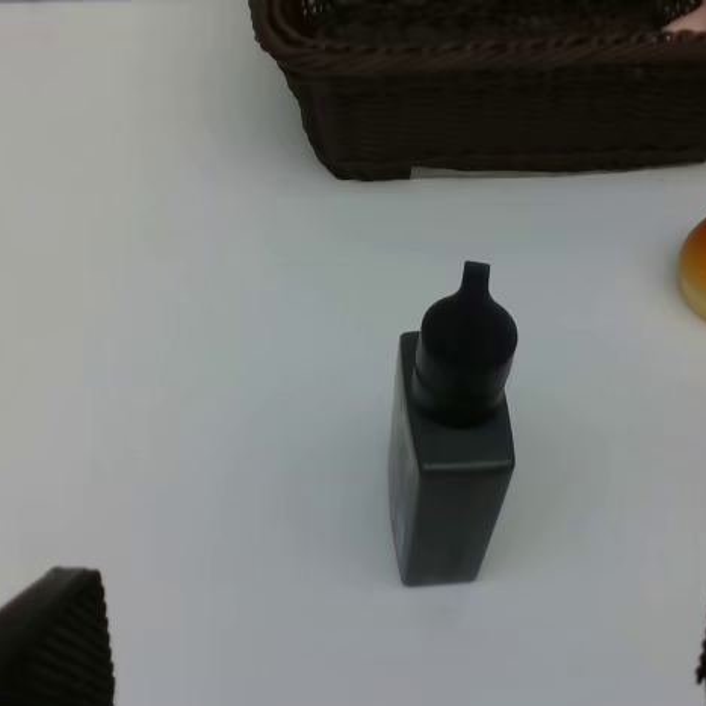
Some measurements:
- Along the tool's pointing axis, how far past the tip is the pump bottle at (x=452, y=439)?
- Roughly 15.2cm ahead of the tips.
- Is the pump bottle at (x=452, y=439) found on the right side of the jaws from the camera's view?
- yes
